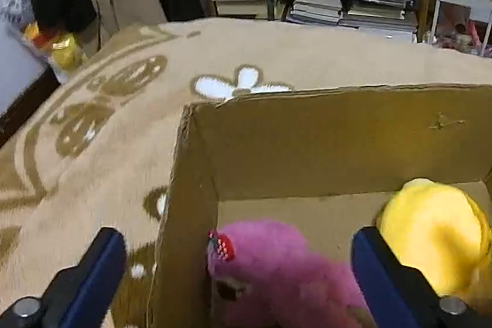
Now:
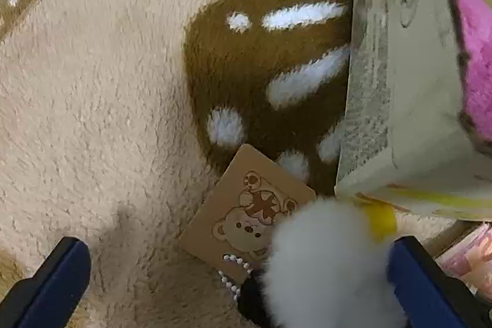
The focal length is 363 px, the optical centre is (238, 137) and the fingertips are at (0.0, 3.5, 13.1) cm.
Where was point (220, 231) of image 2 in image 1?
out of view
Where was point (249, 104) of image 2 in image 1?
[144, 323]
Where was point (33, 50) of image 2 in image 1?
[16, 283]
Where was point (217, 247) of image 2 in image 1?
out of view
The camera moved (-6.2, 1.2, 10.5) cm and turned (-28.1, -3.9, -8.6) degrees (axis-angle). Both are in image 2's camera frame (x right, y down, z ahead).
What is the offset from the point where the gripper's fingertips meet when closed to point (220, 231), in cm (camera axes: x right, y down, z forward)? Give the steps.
In image 1: out of view, so can't triangulate
Depth: about 14.3 cm
Right of the camera = (x - centre x) * depth / focal length = (220 - 238) * 14.3 / 363 = -0.7 cm
Down from the camera = (y - centre y) * depth / focal length = (231 - 137) * 14.3 / 363 = 3.7 cm
From the fingertips = (right, down, depth) - fingertips = (-0.7, 3.7, 14.3) - (0.0, 3.5, 13.1) = (-0.7, 0.2, 1.2) cm
Between the fingers? maybe
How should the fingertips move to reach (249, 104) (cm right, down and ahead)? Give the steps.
In image 1: (144, 323)
Lens distortion: too large to triangulate
Depth: about 15.4 cm
Right of the camera = (x - centre x) * depth / focal length = (249 - 238) * 15.4 / 363 = 0.5 cm
Down from the camera = (y - centre y) * depth / focal length = (104 - 137) * 15.4 / 363 = -1.4 cm
From the fingertips = (right, down, depth) - fingertips = (0.5, -1.4, 15.4) - (0.0, 3.5, 13.1) = (0.5, -4.9, 2.3) cm
Between the fingers? no
